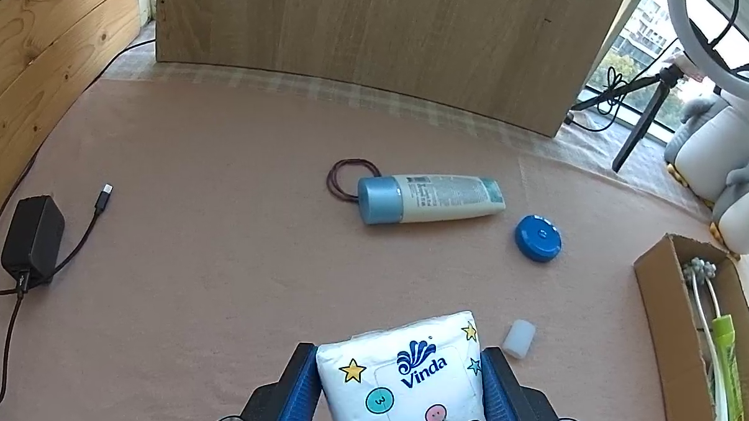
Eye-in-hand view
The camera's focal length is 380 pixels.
Would sliding the white lotion tube at 389,200 rightward in the image start closing the horizontal gap to the small white cap at 520,337? Answer in JSON.
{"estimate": "yes"}
If this shot were displayed mirrored, like a selfie preview, is the green tube at 723,331 on the right or left of the white lotion tube at 389,200? Answer in JSON.
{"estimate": "left"}
If you read the photo like a line of English text, does the blue round lid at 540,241 come before or after the middle? Answer in JSON.
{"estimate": "after"}
Which way should I push the green tube at 723,331 to get it closer to the blue round lid: left or right, from the camera's view? Answer in JSON.
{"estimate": "left"}
Going from the top of the image toward the bottom, which do you get to later: the blue round lid or the green tube at 723,331? Answer in JSON.
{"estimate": "the green tube"}
